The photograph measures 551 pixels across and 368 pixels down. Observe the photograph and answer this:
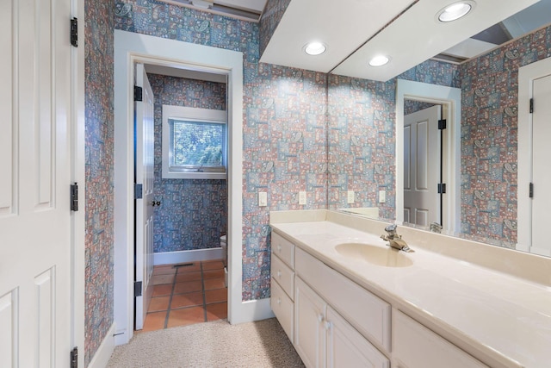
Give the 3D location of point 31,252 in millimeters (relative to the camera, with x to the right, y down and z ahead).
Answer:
(-900, 251, 887)

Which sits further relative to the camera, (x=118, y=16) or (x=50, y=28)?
(x=118, y=16)

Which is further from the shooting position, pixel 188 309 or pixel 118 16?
pixel 188 309

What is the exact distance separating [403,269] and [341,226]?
36.6 inches

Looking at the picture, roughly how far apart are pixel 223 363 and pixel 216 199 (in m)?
2.26

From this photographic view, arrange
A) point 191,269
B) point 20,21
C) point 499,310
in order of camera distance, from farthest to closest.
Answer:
point 191,269
point 20,21
point 499,310

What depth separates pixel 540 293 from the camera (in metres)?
0.76

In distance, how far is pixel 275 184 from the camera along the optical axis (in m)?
2.04

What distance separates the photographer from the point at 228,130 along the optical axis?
2.02 metres

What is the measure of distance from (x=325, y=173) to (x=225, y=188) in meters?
1.84

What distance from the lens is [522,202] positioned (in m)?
0.91

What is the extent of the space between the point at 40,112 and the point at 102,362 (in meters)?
1.49

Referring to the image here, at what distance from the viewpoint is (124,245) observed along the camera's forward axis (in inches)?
67.7

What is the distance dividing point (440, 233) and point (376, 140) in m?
0.79

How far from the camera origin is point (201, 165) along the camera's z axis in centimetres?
345

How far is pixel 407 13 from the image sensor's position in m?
1.34

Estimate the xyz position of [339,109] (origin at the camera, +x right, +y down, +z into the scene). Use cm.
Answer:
(55, -63, 206)

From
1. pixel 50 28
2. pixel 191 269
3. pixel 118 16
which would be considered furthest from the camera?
pixel 191 269

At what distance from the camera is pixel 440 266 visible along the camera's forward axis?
100cm

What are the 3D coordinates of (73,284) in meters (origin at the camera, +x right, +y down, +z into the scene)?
(-0.96, 0.48, 1.15)

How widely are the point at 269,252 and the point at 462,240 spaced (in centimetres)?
136

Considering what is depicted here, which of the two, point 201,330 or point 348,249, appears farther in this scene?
point 201,330

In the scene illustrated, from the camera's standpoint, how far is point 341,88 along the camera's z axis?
6.80 ft
